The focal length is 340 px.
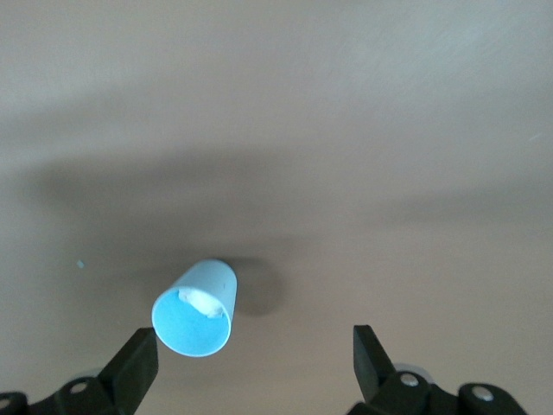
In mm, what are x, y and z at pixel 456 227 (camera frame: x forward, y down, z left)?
(347, 20, -186)

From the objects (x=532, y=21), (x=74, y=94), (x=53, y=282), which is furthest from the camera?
(x=53, y=282)

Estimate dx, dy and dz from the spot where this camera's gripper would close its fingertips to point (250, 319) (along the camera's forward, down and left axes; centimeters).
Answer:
(23.7, 7.3, 2.3)

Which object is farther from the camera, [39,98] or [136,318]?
[136,318]

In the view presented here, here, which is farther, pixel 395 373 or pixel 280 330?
pixel 280 330

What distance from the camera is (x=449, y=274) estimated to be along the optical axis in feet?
1.191

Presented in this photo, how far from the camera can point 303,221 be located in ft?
1.177

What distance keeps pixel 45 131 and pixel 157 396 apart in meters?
0.358

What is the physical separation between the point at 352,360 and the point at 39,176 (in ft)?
1.377

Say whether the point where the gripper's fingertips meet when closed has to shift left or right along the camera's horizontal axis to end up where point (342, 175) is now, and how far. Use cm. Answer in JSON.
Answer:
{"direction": "right", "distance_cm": 7.6}

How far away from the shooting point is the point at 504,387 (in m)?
0.400

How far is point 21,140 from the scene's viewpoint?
35.5 cm

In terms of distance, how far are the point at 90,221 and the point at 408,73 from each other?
0.369 metres

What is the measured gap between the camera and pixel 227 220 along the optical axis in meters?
0.365

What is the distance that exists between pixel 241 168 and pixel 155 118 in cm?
10.0

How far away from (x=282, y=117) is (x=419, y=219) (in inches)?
6.92

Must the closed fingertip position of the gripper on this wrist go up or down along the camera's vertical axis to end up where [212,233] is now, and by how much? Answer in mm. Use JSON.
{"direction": "up", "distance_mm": 32}

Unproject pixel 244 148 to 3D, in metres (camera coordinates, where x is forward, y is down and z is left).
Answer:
(0.340, -0.062, 0.035)

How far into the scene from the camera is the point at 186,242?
0.377 m

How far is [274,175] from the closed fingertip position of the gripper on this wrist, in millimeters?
205

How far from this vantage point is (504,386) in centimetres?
40.0

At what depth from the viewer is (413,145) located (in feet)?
1.070

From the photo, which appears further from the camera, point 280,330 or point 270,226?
point 280,330

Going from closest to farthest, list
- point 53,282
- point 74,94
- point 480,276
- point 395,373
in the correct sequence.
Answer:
1. point 395,373
2. point 74,94
3. point 480,276
4. point 53,282

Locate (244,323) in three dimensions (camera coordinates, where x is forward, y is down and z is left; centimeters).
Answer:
(40.4, 13.9, 4.1)

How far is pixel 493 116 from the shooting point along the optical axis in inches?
12.28

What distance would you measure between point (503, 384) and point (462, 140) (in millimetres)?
303
